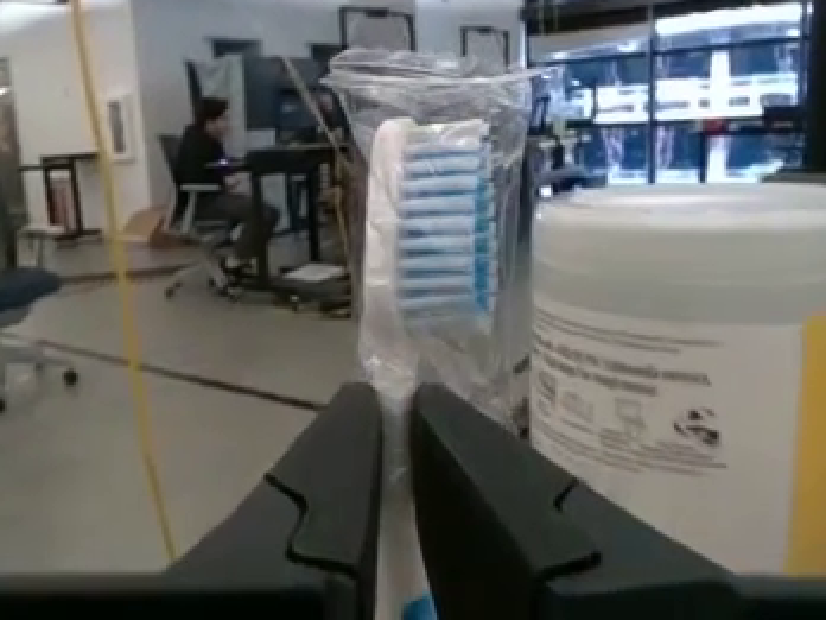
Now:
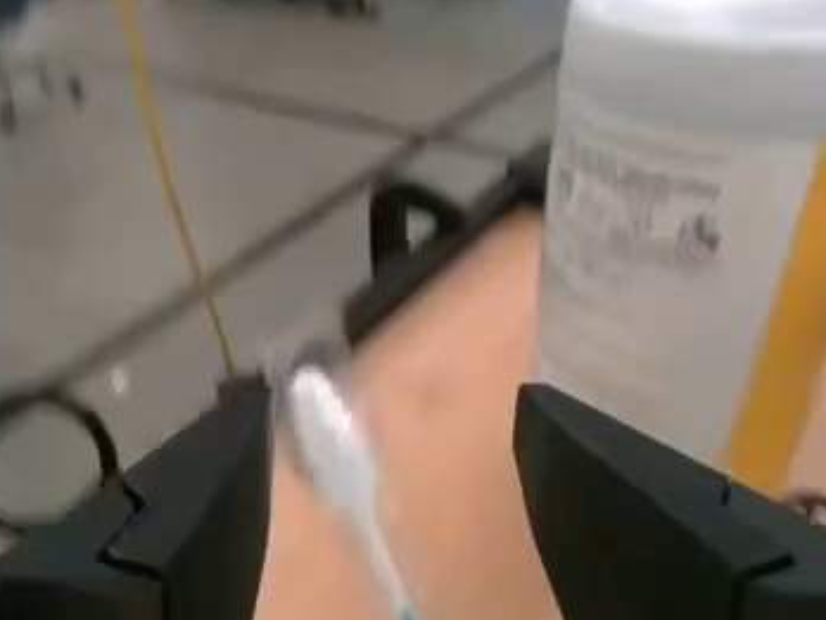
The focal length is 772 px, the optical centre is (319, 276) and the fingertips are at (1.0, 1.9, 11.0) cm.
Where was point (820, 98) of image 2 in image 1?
[793, 273]
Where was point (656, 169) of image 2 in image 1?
[639, 362]
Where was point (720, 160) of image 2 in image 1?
[705, 344]
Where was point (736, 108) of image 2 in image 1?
[711, 289]
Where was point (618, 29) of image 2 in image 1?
[581, 227]
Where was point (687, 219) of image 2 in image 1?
[681, 412]
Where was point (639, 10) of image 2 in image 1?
[600, 209]
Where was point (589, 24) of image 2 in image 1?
[552, 225]
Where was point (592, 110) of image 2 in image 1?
[565, 308]
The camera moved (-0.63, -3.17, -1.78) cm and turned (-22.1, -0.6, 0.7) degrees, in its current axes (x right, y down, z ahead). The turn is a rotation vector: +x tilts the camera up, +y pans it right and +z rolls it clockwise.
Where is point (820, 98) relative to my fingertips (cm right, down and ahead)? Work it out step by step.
Same point in image 1: (793, 273)
Lens distortion: small
With the camera's turn undone = (793, 273) rotated by (22.1, 0.6, -0.7) degrees = (842, -49)
Shift in y = -49 − 98 = -147 px
Pixels from centre = -49 − 276 = -325 px
Depth = (focal length × move down − pixels from centre × move ahead) / shift = (772 × (-3.17) − (-325) × (-1.78)) / (-147) = (-2447.24 − 578.5) / (-147) = -3025.74 / (-147) = 20.6 cm
Right of the camera = (x − centre x) × depth / focal length = (820 − 319) × 20.6 / 772 = 13.4 cm
Down from the camera = (y − centre y) × depth / focal length = (98 − 276) × 20.6 / 772 = -4.7 cm
From the fingertips = (right, down, depth) − fingertips = (13.4, -4.7, 20.6) − (1.0, 1.9, 11.0) = (12.4, -6.6, 9.6) cm
If I closed now, would that point be between the fingertips? no
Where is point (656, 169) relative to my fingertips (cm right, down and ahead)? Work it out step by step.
Same point in image 1: (639, 362)
Lens distortion: small
With the camera's turn undone = (639, 362) rotated by (22.1, 0.6, -0.7) degrees = (659, 54)
Shift in y = 54 − 169 = -115 px
Pixels from centre = 54 − 276 = -222 px
Depth = (focal length × move down − pixels from centre × move ahead) / shift = (772 × (-3.17) − (-222) × (-1.78)) / (-115) = (-2447.24 − 395.16) / (-115) = -2842.4 / (-115) = 24.7 cm
Right of the camera = (x − centre x) × depth / focal length = (656 − 319) × 24.7 / 772 = 10.8 cm
Down from the camera = (y − centre y) × depth / focal length = (169 − 276) × 24.7 / 772 = -3.4 cm
From the fingertips = (right, down, depth) − fingertips = (10.8, -3.4, 24.7) − (1.0, 1.9, 11.0) = (9.8, -5.3, 13.7) cm
If I closed now, would that point be between the fingertips? no
